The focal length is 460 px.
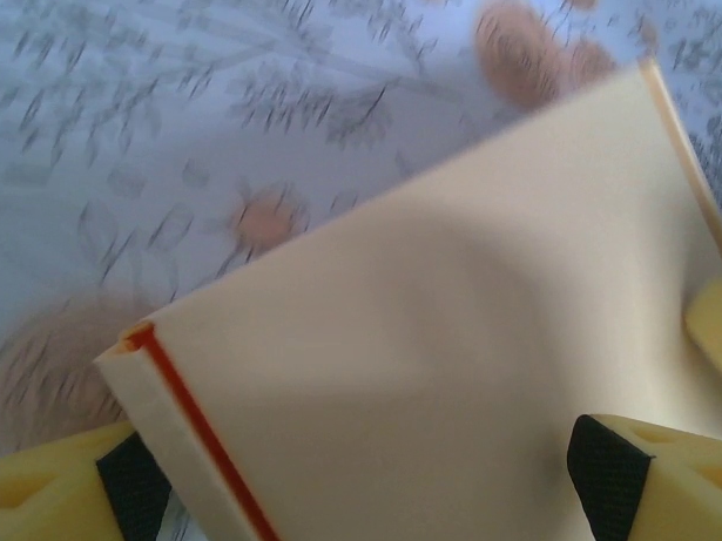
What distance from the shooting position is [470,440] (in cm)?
8.8

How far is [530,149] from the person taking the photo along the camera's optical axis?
4.03 inches

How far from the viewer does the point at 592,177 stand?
0.360 ft

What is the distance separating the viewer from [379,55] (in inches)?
5.59

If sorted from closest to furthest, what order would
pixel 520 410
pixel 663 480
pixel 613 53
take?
pixel 663 480 → pixel 520 410 → pixel 613 53

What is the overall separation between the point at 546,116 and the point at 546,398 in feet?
0.212

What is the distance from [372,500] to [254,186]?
0.260 ft

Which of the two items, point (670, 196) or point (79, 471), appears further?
point (670, 196)

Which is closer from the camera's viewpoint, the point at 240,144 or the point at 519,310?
the point at 519,310

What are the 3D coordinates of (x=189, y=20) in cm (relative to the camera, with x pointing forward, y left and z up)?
(11.8, 4.4, 6.5)

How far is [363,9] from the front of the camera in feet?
0.466

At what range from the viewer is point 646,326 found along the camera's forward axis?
112mm

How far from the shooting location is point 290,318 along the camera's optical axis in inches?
2.99

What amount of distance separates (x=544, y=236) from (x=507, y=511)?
0.057 metres

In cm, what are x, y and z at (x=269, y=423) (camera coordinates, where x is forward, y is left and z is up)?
(7.4, 1.5, -2.5)

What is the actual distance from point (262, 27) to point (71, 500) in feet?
0.388

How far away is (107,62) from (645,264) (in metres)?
0.141

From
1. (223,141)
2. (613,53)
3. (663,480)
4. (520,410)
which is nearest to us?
(663,480)

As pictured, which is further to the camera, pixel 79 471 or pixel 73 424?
pixel 73 424

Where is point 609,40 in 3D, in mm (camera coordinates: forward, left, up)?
(196, -108, 100)

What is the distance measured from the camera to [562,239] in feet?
0.336

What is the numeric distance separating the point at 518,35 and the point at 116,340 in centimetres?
16.9

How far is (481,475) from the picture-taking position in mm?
89
